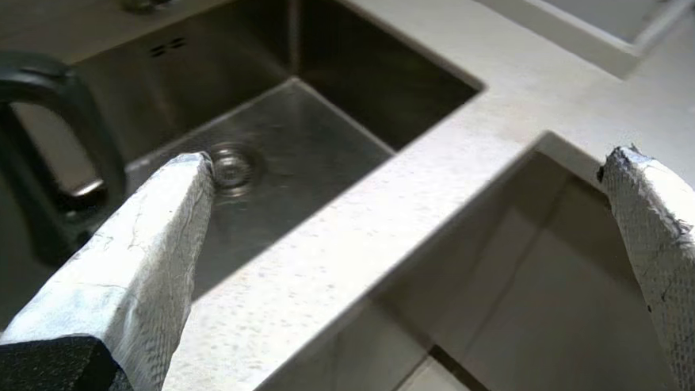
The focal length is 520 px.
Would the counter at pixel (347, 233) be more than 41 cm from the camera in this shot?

Yes

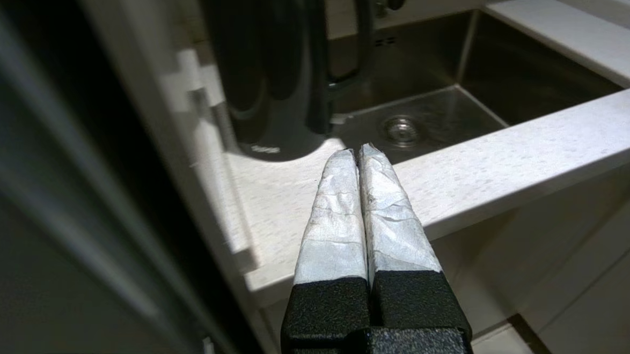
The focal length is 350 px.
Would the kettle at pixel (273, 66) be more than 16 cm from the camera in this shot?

Yes

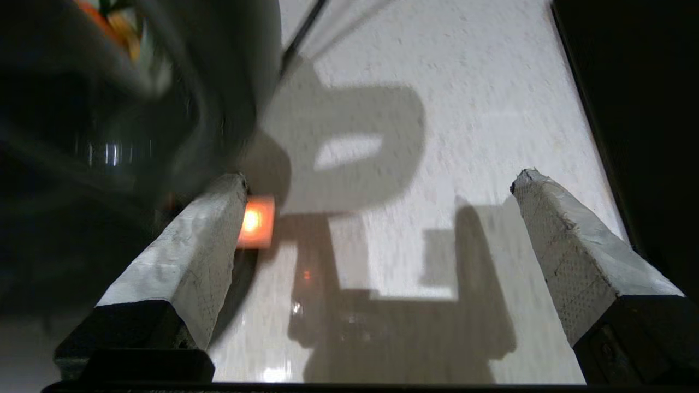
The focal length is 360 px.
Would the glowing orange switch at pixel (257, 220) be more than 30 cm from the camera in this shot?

No

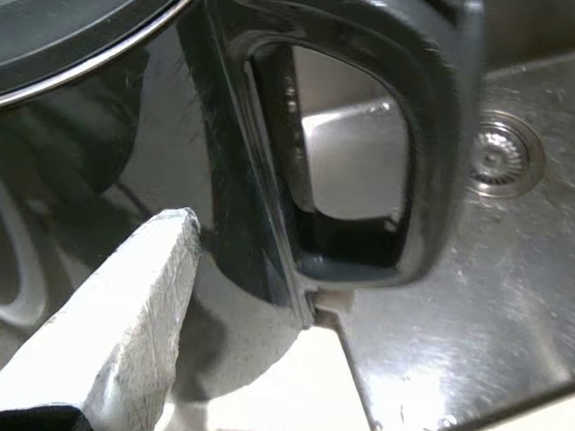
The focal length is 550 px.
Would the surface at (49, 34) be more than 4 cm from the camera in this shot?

Yes

